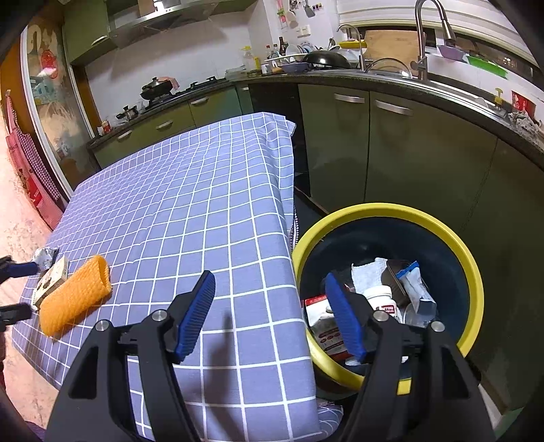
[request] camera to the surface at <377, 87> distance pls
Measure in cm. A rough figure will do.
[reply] Roughly 45 centimetres from the viewpoint.
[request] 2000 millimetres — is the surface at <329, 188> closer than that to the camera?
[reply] Yes
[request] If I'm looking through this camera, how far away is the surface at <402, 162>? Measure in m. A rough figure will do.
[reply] It's about 0.52 metres away.
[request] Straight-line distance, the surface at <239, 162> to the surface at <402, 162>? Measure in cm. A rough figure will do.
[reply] Best guess: 49 centimetres.
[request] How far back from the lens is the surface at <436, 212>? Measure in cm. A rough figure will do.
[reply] Maybe 46 centimetres.
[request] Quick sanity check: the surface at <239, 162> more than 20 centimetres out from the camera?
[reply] Yes
